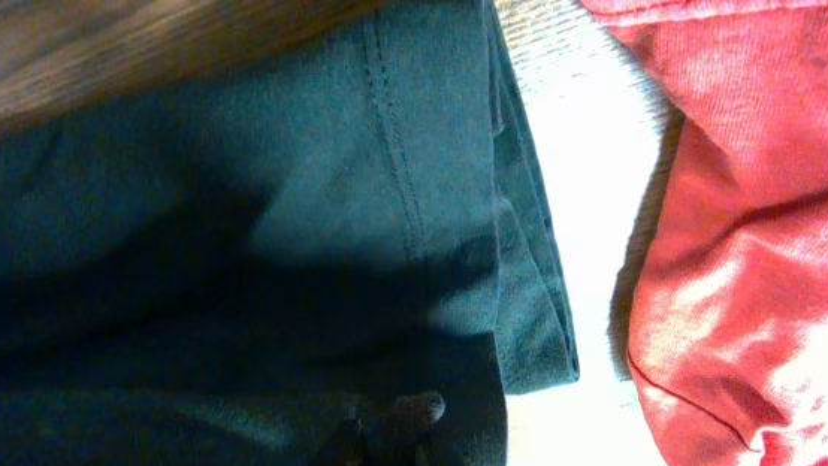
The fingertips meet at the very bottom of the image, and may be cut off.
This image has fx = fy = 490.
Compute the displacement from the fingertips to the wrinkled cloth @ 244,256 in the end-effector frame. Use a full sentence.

The fingertips will meet the wrinkled cloth @ 244,256 after a gripper-frame move of 4.4 cm left, 1.3 cm up and 6.5 cm forward.

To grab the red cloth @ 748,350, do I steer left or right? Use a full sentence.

With the gripper as reference, the red cloth @ 748,350 sits to the right.

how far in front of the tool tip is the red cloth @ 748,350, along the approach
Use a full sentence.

Ignoring sideways offset, the red cloth @ 748,350 is ahead of the fingertips along the tool axis by 5.0 cm.

